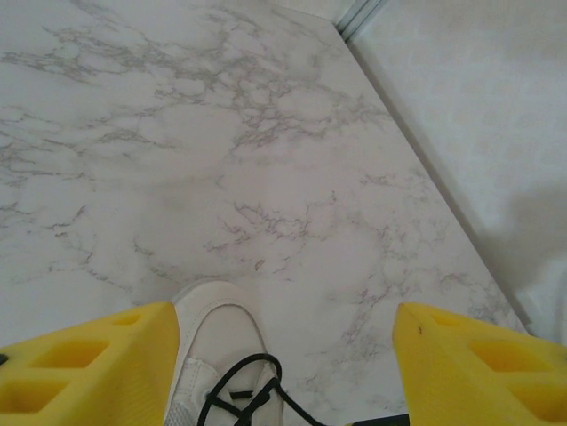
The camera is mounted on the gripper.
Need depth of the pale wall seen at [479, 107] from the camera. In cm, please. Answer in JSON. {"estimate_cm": 58.4}
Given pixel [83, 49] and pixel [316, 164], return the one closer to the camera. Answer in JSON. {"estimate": "pixel [83, 49]"}
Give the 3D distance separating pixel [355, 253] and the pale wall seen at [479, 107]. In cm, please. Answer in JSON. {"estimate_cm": 38.5}
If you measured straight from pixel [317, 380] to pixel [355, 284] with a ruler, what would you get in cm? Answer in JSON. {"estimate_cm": 11.4}
